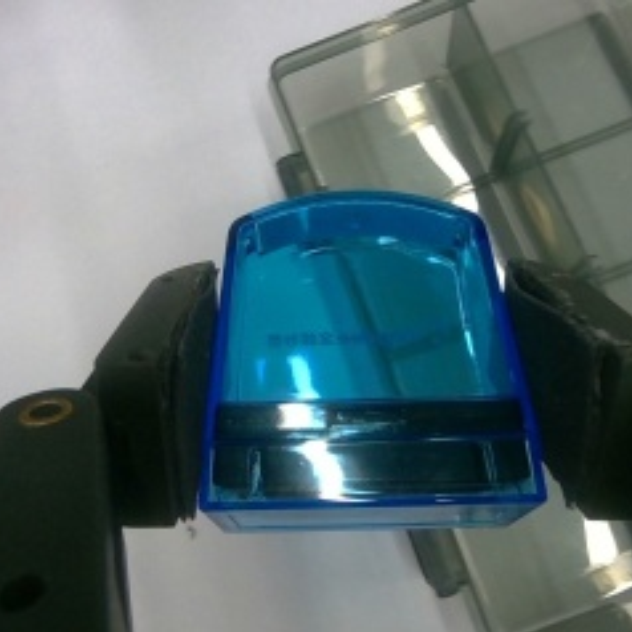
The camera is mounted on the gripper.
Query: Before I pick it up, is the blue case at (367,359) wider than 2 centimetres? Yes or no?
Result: Yes
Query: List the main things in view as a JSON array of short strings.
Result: ["translucent blue plastic case", "clear grey compartment box", "black gripper fingers", "white surface"]
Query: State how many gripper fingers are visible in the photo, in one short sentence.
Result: Two gripper fingers are visible.
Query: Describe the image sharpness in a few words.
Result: Slightly soft and grainy
